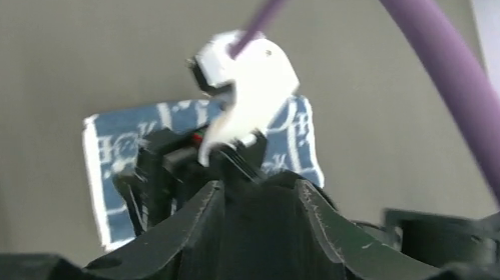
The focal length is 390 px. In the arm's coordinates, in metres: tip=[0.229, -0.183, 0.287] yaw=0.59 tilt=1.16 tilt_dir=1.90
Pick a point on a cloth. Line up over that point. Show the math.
Cloth: pixel (111, 133)
Spot straight below the gripper: (236, 193)
Gap right in the picture ≈ -0.018 m
Gap up in the picture ≈ 0.072 m
Picture right, in the arm's axes = (cos(yaw), sin(yaw)) = (cos(0.59), sin(0.59)) = (0.831, 0.556)
Picture up, in the arm's axes = (-sin(yaw), cos(yaw)) = (-0.556, 0.831)
Move = gap right · picture right + gap up · picture up = -0.018 · (0.831, 0.556) + 0.072 · (-0.556, 0.831) = (-0.055, 0.050) m
Goal = tip + move = (0.229, -0.183) + (-0.055, 0.050) = (0.174, -0.133) m
Distance to move = √((-0.055)² + 0.050²) = 0.074 m
Lined up to begin with (within 0.02 m)? 0.074 ≥ 0.02, so no
